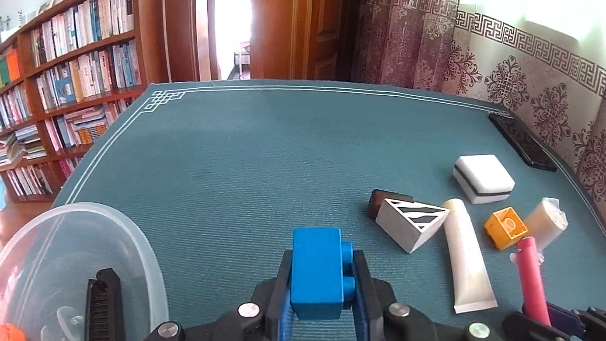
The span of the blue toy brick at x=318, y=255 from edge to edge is 0.7 inches.
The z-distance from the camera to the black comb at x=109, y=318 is 4.6 inches.
